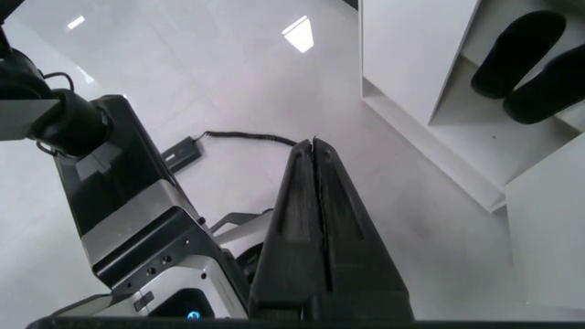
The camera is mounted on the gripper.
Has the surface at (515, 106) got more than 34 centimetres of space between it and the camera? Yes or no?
Yes

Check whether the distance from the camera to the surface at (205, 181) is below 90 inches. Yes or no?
Yes

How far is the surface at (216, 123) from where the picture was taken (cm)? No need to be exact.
127 centimetres

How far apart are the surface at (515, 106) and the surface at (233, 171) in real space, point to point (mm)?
912 millimetres

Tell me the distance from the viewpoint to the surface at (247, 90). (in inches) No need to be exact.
50 inches

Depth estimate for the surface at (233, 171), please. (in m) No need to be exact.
1.19 metres

